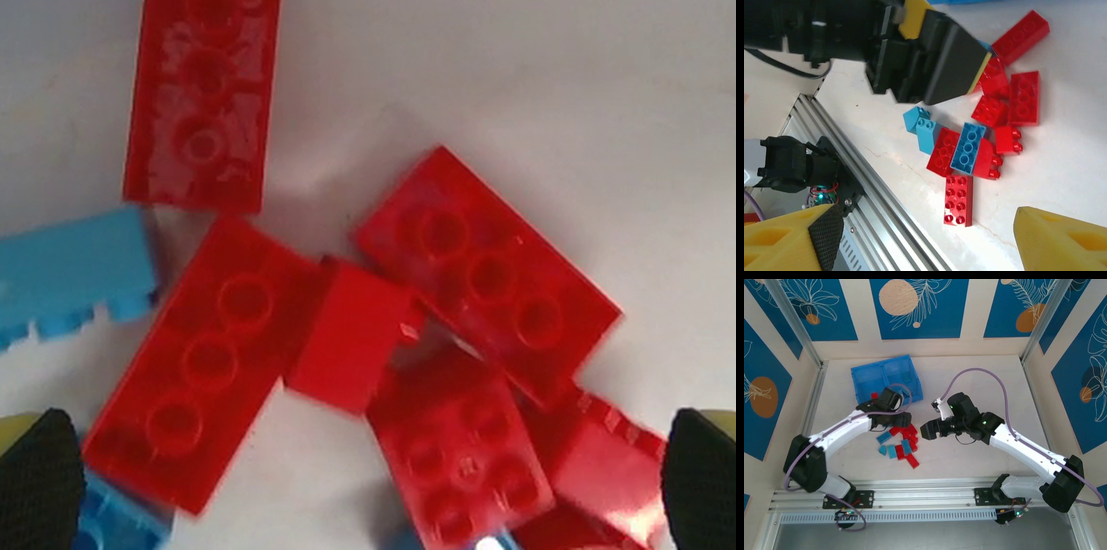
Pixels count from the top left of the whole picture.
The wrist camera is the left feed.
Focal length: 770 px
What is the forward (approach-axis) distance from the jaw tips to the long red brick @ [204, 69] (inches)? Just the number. 4.1
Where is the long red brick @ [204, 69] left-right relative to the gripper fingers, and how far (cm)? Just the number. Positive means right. -3.9
